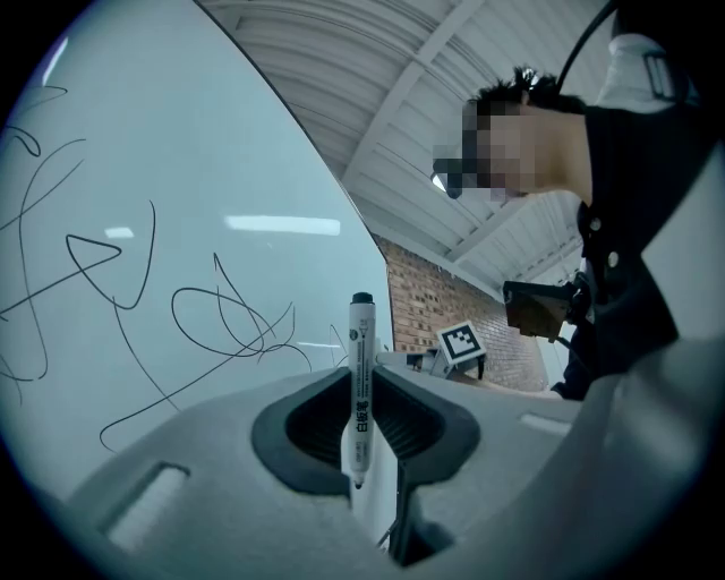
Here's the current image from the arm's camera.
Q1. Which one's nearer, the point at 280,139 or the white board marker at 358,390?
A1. the white board marker at 358,390

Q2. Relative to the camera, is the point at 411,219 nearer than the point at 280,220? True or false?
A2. false

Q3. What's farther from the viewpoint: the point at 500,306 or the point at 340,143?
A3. the point at 500,306

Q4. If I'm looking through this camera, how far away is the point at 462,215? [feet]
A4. 5.3 ft

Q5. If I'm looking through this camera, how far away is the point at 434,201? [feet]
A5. 5.0 ft

